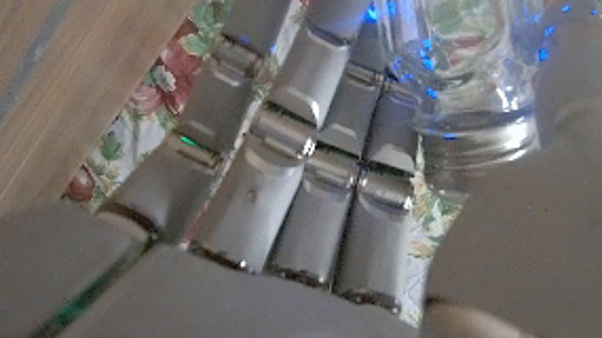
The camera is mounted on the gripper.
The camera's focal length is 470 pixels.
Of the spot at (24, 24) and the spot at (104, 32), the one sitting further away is the spot at (104, 32).
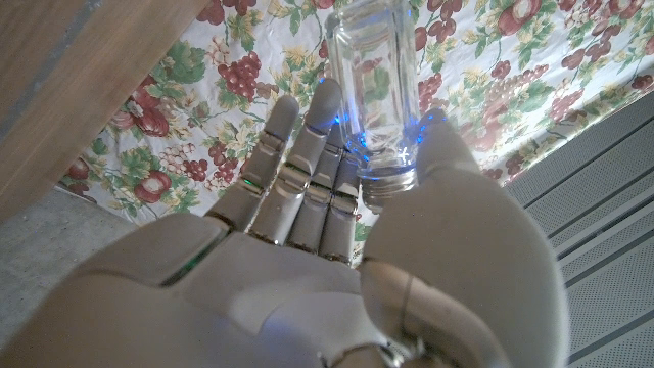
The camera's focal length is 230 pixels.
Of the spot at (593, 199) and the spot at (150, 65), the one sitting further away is the spot at (593, 199).
